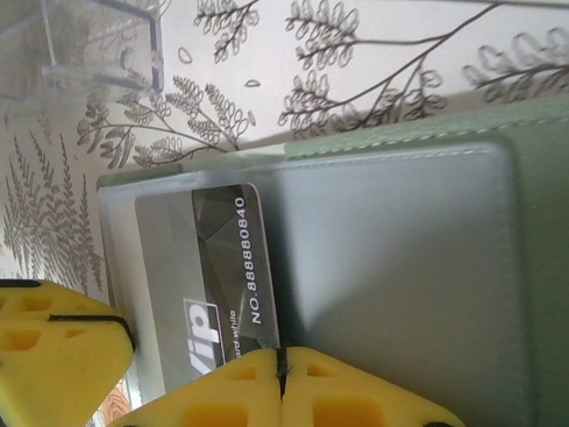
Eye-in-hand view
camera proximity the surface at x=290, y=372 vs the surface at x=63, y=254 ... the surface at x=290, y=372
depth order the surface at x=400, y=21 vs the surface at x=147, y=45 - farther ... the surface at x=147, y=45
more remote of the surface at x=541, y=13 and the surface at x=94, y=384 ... the surface at x=94, y=384
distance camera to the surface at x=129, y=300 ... 14.7 centimetres
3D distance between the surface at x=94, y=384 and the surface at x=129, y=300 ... 2.7 centimetres
